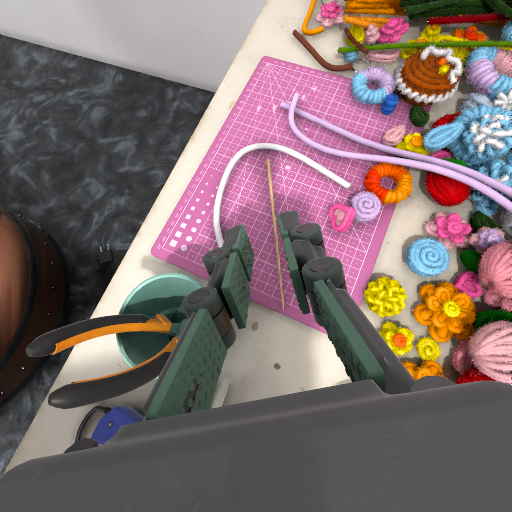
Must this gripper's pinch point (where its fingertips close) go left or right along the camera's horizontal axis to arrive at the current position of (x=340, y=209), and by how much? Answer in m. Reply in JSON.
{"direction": "right", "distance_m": 0.079}

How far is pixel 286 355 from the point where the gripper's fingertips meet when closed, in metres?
0.138

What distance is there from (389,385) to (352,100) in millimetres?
361

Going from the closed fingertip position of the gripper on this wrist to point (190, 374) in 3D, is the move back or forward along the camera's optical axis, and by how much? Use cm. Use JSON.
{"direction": "back", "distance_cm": 7.9}

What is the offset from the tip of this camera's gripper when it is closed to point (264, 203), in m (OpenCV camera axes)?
(0.004, -0.053, 0.140)

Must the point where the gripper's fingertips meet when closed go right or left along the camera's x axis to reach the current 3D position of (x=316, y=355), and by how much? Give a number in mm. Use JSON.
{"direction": "right", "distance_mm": 50}

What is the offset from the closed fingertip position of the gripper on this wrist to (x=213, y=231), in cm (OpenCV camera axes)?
(-5.2, -2.2, 13.5)

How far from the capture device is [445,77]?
0.979ft

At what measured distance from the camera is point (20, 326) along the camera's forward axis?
0.560 metres

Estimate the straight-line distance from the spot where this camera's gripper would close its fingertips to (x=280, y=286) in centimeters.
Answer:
11.6

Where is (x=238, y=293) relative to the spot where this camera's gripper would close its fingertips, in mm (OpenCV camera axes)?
(-14, 21, -41)

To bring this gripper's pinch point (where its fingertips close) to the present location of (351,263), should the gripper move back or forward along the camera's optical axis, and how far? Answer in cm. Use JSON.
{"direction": "forward", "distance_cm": 11.3}

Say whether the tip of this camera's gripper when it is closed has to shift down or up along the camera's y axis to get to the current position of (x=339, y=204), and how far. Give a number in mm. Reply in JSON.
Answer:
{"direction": "up", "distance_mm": 47}

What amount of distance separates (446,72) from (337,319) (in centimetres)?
35.2

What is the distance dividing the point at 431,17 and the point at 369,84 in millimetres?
108

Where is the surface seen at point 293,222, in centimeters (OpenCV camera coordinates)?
(2.1, -1.9, 16.1)

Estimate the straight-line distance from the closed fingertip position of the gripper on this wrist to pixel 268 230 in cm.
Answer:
13.2

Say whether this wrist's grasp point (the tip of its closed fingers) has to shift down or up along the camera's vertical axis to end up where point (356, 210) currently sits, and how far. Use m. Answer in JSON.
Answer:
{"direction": "up", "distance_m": 0.041}

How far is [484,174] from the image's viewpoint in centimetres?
26.8

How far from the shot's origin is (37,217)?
2.621 feet
